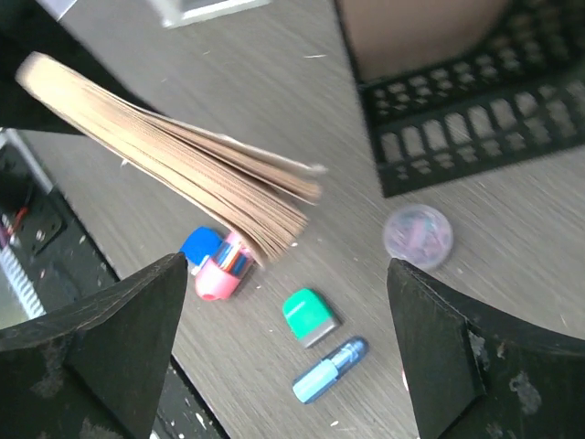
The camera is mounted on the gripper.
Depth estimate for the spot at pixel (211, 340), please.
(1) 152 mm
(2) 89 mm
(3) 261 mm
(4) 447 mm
4
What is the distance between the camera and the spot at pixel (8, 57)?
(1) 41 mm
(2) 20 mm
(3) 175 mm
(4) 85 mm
3
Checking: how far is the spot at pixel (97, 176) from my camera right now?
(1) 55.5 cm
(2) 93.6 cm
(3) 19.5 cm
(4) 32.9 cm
1
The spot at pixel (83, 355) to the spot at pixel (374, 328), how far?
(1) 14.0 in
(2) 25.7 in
1
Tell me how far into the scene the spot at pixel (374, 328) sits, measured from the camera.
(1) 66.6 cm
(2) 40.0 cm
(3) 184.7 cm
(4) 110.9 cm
2
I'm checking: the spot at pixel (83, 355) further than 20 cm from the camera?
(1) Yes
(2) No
2
